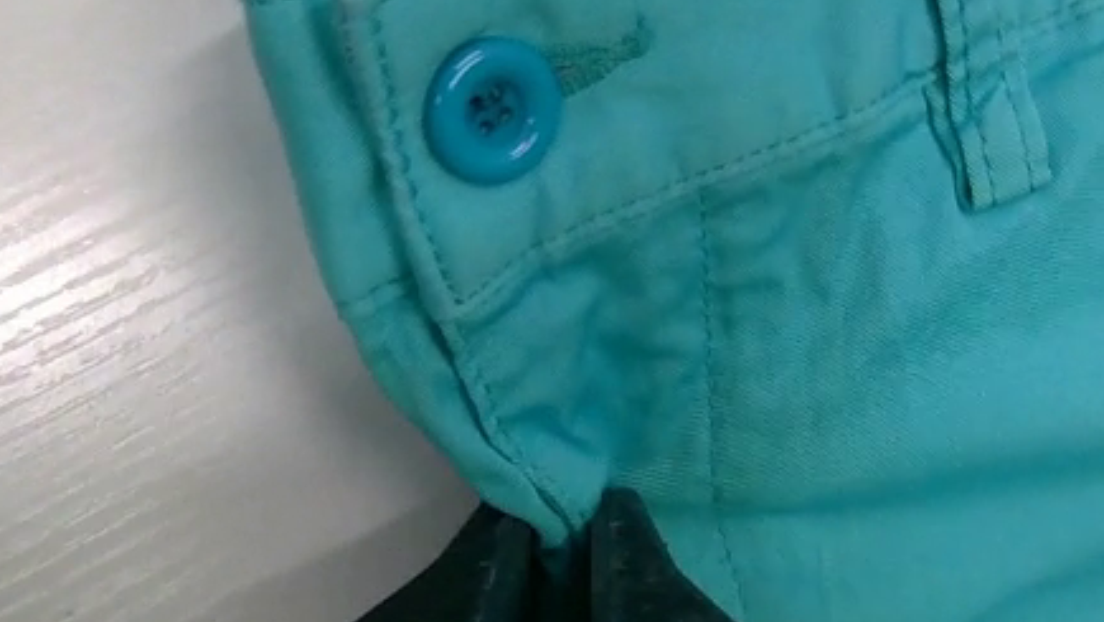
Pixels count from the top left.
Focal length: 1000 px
Would you mind estimating how wide the button @ (496, 92) is (mm)? Answer: Around 15 mm across.
